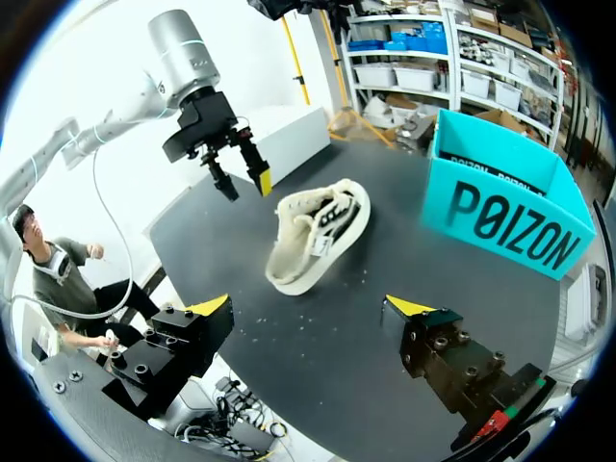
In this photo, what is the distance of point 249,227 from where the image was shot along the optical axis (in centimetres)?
46.9

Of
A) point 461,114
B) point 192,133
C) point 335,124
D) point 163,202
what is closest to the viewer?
point 192,133

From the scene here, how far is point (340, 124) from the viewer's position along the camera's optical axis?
7.361ft

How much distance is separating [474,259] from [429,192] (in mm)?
157

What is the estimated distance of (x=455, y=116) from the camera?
14.08 inches

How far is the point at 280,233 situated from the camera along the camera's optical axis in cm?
34.5

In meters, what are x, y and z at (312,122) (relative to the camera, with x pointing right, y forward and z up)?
(0.008, 0.563, 0.323)

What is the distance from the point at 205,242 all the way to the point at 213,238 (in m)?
0.025

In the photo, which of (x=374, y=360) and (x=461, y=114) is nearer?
(x=374, y=360)

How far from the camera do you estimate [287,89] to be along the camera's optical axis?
1.694 meters

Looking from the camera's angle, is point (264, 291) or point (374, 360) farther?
point (264, 291)

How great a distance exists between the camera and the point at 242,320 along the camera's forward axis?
1.045 ft

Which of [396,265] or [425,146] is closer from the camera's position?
[396,265]

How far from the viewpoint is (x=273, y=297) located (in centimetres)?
33.6

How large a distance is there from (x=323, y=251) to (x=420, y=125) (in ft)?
5.749

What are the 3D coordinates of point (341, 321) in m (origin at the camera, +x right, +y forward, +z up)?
(0.048, 0.282, -0.141)

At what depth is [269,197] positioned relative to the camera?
0.532 meters

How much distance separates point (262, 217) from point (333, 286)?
25.4 cm

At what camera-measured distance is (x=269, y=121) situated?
769 mm

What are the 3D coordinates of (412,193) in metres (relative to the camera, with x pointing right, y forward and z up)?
(0.236, 0.420, 0.079)

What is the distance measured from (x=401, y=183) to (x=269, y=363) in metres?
0.469

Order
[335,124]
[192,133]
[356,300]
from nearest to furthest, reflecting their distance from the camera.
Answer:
1. [192,133]
2. [356,300]
3. [335,124]

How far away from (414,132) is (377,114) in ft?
3.027
